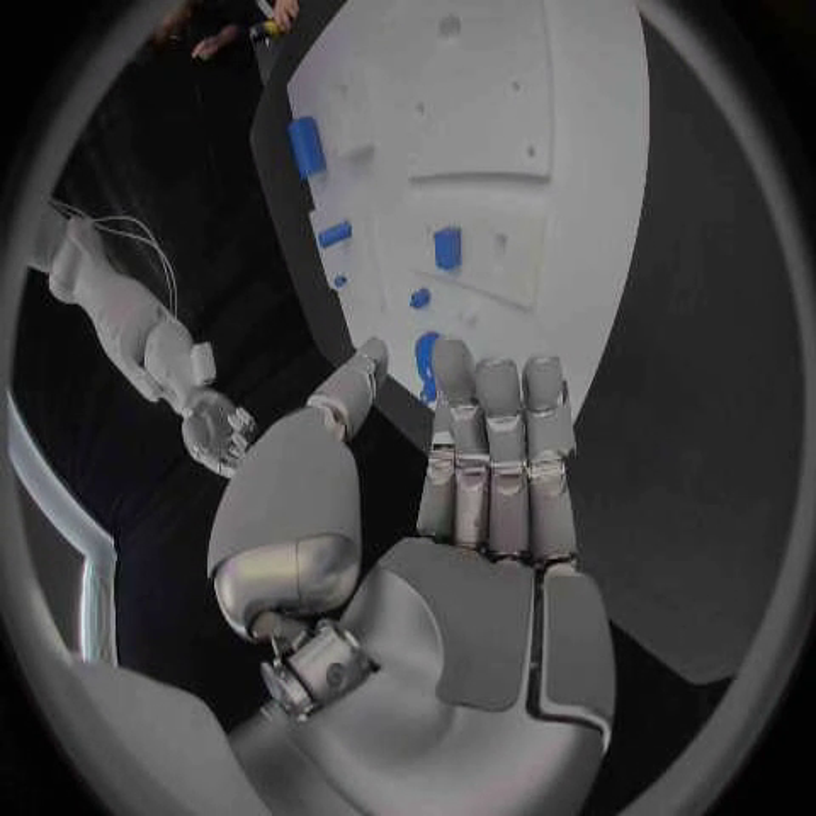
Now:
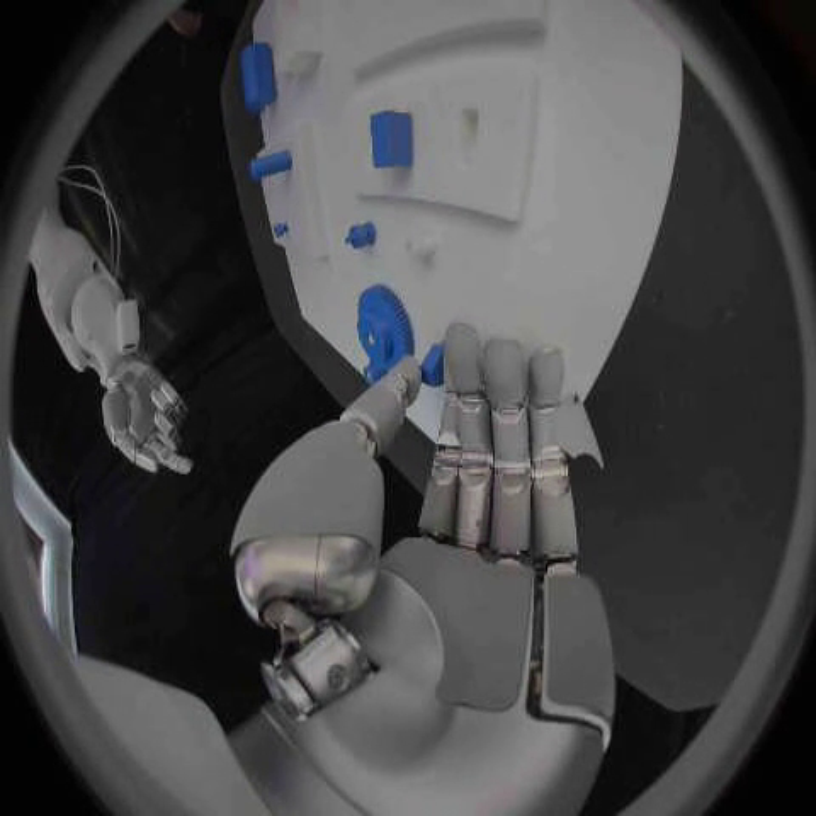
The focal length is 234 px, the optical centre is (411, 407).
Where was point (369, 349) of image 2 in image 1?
[425, 378]
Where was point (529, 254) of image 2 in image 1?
[539, 325]
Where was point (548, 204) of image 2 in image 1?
[549, 296]
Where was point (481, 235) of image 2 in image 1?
[508, 311]
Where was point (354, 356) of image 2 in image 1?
[409, 382]
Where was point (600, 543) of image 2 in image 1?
[608, 518]
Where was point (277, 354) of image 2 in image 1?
[319, 376]
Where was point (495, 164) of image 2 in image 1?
[516, 273]
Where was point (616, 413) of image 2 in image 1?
[603, 420]
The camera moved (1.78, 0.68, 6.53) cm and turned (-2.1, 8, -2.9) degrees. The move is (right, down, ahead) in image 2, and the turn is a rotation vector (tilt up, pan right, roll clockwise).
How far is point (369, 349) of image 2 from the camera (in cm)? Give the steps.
In image 1: (425, 378)
Lens distortion: too large to triangulate
Estimated depth ≈ 18.4 cm
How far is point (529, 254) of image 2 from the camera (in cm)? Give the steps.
In image 1: (539, 325)
Lens distortion: too large to triangulate
Estimated depth ≈ 8.4 cm
